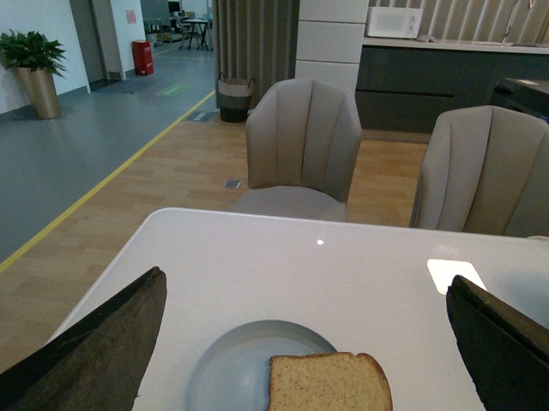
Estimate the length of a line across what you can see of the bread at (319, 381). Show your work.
True size ~ 13.9 cm
Edges: (269, 381), (387, 381)
Size in pixels = 387 - 269 = 118 px
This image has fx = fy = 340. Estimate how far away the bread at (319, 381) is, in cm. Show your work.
Distance from the camera = focal length * true size / size in pixels = 340 * 13.9 / 118 = 40.1 cm
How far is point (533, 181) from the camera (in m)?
0.997
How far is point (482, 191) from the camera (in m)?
1.075
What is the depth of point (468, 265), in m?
0.664
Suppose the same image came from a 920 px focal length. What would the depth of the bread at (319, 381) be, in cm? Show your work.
Distance from the camera = focal length * true size / size in pixels = 920 * 13.9 / 118 = 108.4 cm
